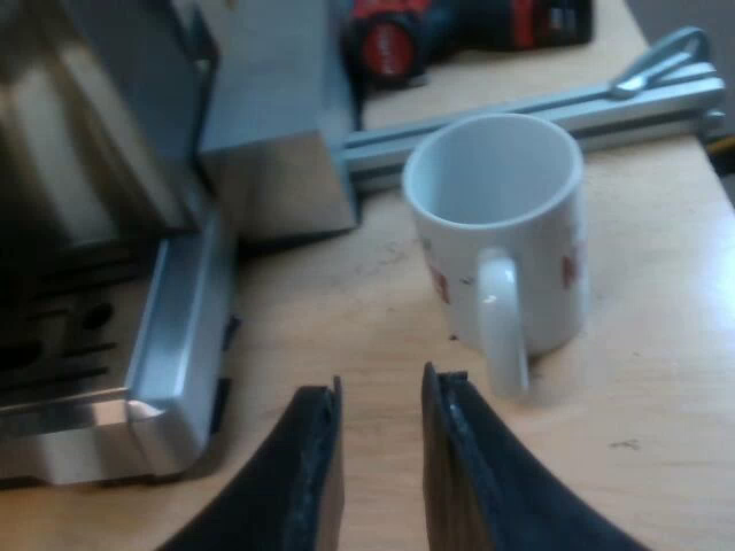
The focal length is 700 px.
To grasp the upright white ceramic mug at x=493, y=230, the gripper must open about 0.075 meters.
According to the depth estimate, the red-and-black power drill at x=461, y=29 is 0.552 meters from the camera.
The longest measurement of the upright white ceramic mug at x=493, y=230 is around 0.123 meters.
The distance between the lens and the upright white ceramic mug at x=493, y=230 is 0.300 meters.
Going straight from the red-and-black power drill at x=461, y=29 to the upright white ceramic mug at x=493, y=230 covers 0.308 meters.
